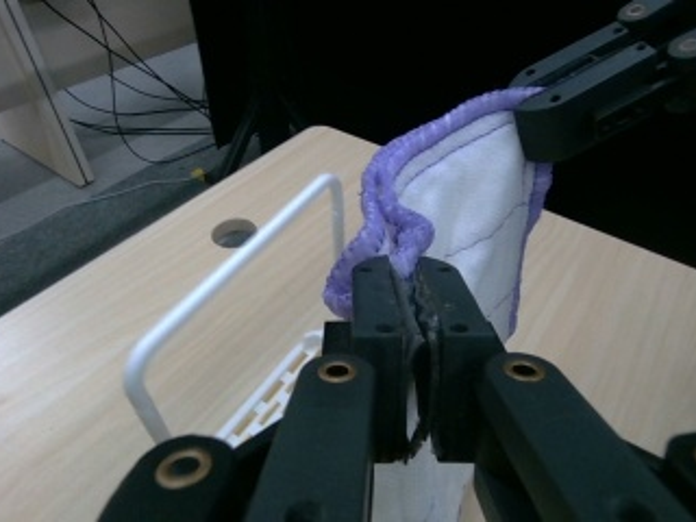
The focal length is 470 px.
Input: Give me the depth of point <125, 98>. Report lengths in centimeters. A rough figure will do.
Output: 206 centimeters
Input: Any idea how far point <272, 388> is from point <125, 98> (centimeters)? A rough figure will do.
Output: 207 centimeters
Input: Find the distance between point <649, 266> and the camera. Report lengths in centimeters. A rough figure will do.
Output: 49 centimeters
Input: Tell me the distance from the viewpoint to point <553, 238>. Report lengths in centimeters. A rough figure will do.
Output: 52 centimeters
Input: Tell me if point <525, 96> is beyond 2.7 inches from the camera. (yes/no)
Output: yes
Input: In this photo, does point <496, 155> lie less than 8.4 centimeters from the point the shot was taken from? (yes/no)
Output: no
